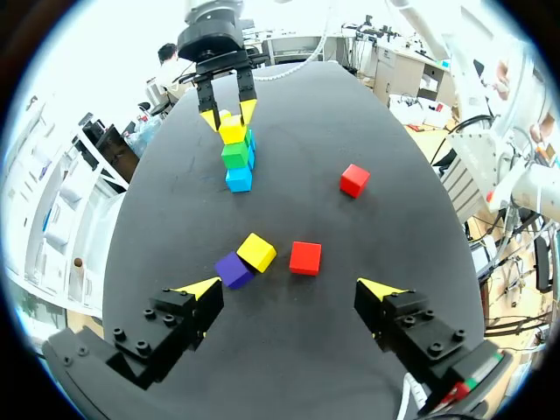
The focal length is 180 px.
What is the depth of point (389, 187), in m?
0.254
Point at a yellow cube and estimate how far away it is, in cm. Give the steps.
Location: (257, 253)
Endpoints: (248, 263), (264, 241)
Size in the image = √((264 − 248)² + (263 − 241)²) = 27 px
Actual size ≈ 3.0 cm
Depth = focal length × actual size / size in the image = 180 × 3.0 / 27 = 20.0 cm
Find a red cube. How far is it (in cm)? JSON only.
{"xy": [354, 178], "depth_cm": 23.0}
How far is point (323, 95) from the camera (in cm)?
40.8
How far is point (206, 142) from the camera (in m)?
0.356
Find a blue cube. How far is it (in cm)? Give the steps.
Location: (238, 178)
Endpoints: (237, 169), (240, 192)
Size in the image = √((240 − 237)² + (192 − 169)²) = 23 px
Actual size ≈ 3.4 cm
Depth = focal length × actual size / size in the image = 180 × 3.4 / 23 = 26.6 cm
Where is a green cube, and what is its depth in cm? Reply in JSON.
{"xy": [234, 153], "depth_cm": 23.5}
